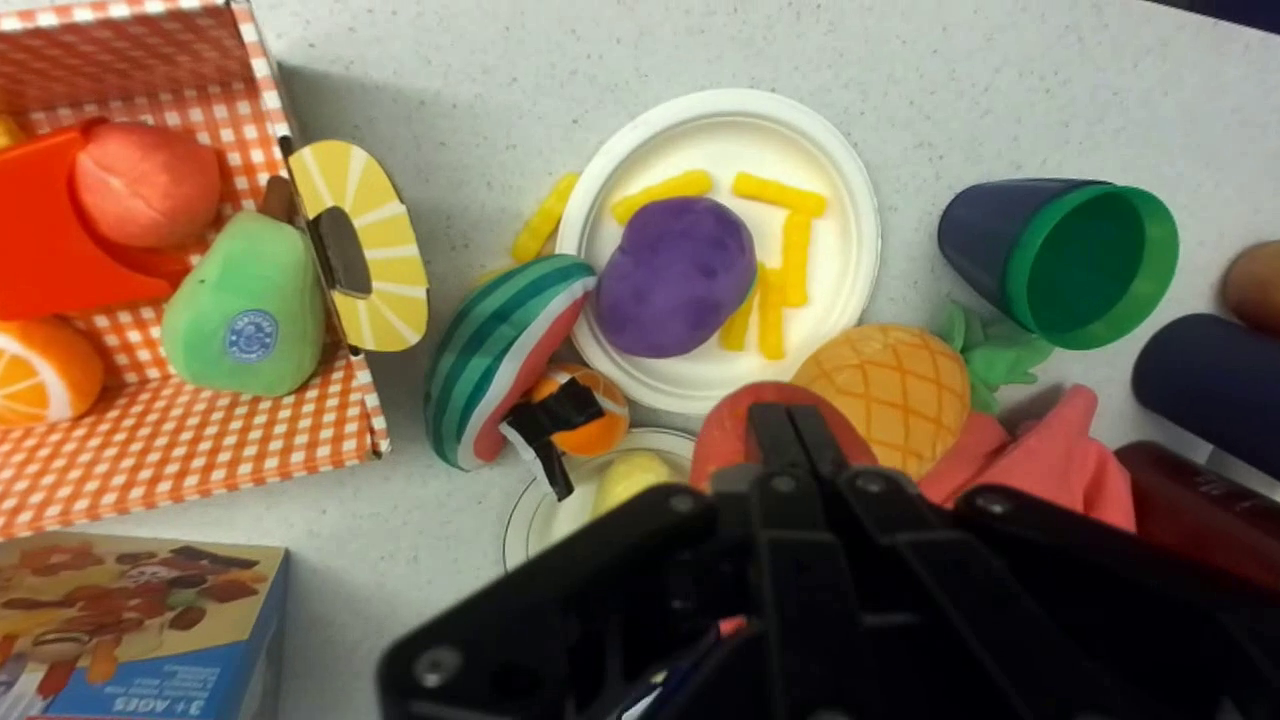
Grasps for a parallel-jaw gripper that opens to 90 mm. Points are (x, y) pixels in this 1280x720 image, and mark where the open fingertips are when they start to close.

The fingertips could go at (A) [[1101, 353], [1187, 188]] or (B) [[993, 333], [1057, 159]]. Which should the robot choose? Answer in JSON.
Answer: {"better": "B", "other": "slips"}

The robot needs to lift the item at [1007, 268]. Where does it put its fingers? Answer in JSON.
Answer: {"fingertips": [[1012, 337], [1101, 166]]}

